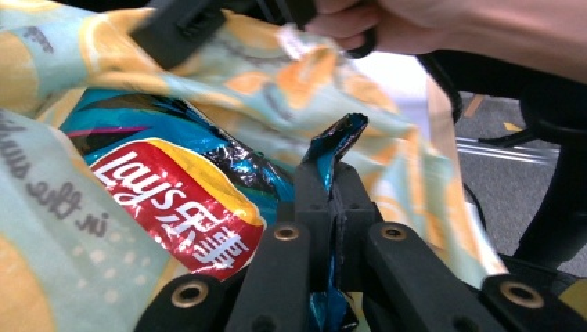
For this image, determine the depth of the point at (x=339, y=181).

9.6 centimeters from the camera.

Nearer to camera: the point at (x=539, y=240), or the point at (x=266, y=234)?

The nearer one is the point at (x=266, y=234).

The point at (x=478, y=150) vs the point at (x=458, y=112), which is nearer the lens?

It's the point at (x=458, y=112).

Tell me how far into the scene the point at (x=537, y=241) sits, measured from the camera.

Roughly 38.6 centimeters from the viewpoint.

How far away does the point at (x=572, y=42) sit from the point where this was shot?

18.5 centimeters.

